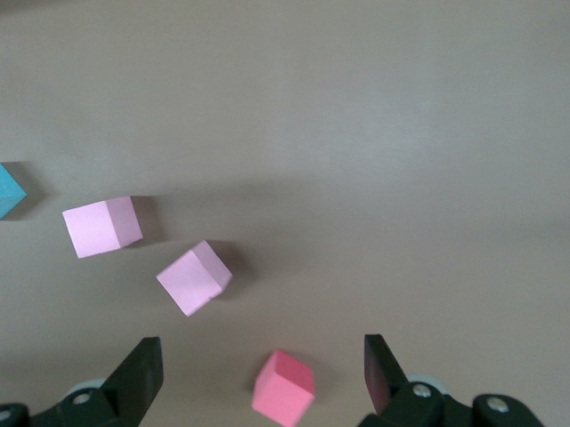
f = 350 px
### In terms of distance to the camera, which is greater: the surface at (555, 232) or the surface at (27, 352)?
the surface at (27, 352)

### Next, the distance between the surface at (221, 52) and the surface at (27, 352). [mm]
about 531 millimetres

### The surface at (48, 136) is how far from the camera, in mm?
about 477 millimetres

